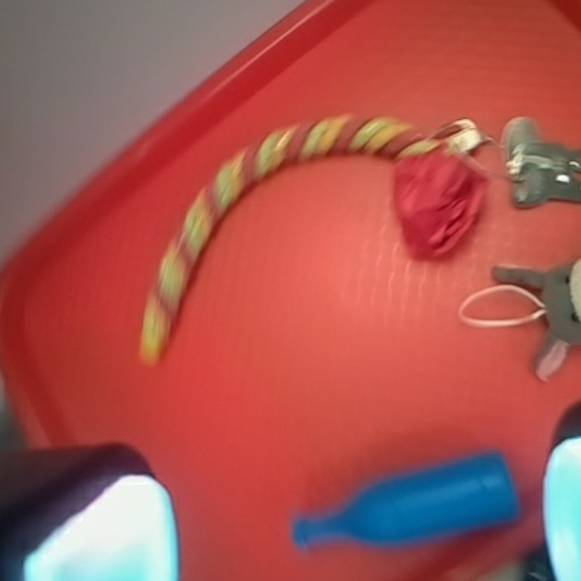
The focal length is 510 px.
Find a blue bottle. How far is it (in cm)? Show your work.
Location: (412, 503)
Endpoints: (395, 476), (412, 544)
Span in pixels = sqrt((412 - 395)**2 + (544 - 476)**2) = 70 px
Real span ~ 3.2 cm
Distance = focal length * real span / span in pixels = 510 * 3.2 / 70 = 23.3 cm
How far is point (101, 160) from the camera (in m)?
0.296
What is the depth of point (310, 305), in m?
0.278
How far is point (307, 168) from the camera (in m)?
0.289
